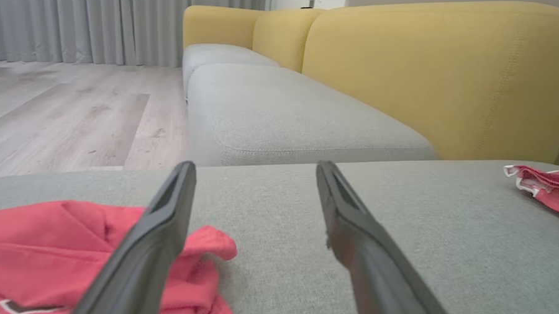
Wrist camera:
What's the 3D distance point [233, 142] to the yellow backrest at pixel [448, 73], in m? Somewhere around 0.58 m.
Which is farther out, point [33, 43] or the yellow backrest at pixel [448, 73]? Point [33, 43] lies farther out.
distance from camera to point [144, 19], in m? Depth: 3.17 m.
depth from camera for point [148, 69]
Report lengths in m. Its depth is about 3.11 m.
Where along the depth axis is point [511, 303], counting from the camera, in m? About 0.25 m from the camera.
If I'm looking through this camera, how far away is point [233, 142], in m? 0.63 m.
